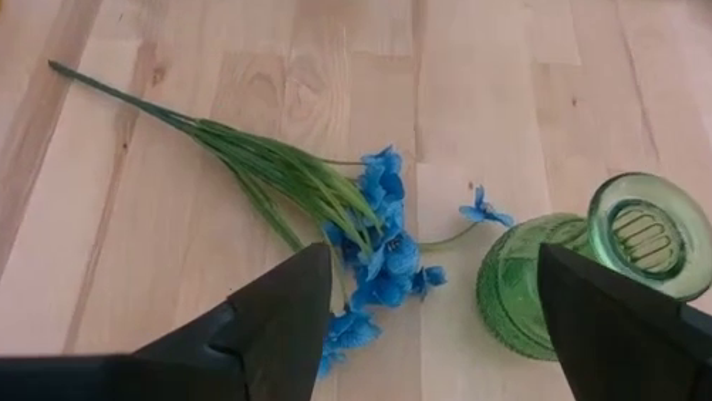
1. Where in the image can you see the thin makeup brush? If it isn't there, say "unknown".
unknown
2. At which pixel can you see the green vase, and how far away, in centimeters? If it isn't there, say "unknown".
516,285, 21.5 cm
